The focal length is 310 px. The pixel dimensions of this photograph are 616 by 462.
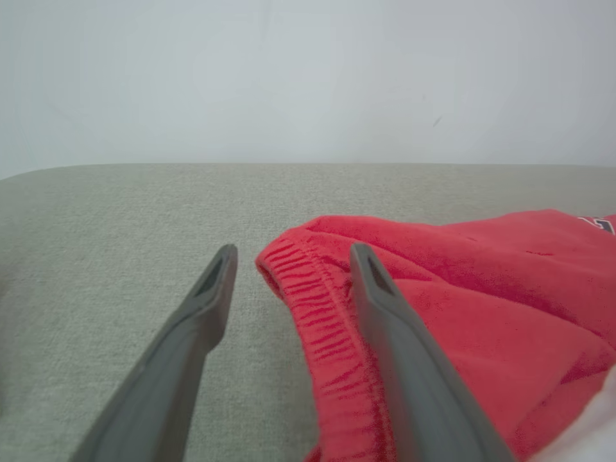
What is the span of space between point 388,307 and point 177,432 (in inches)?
2.24

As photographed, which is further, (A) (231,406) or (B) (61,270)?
(B) (61,270)

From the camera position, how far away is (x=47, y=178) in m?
0.315

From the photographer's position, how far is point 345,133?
1.658 feet

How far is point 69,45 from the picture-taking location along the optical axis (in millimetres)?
393

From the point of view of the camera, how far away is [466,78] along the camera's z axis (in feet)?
1.564

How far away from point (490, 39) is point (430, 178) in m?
0.281

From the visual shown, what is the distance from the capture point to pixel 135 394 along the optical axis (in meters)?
0.057

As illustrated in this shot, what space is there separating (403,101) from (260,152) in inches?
9.27

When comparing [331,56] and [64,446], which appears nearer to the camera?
[64,446]

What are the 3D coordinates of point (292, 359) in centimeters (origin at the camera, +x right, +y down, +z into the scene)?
(-0.8, 6.6, 15.6)

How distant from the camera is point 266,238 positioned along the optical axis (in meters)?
0.227

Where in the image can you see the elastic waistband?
(321, 314)

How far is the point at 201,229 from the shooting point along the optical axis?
23.4cm

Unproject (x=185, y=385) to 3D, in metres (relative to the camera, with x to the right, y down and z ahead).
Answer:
(-0.027, 0.034, 0.065)

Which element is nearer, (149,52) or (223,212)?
(223,212)

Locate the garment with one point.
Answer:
(487, 289)

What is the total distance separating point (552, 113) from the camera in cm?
51.8

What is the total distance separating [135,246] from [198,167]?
0.147 m
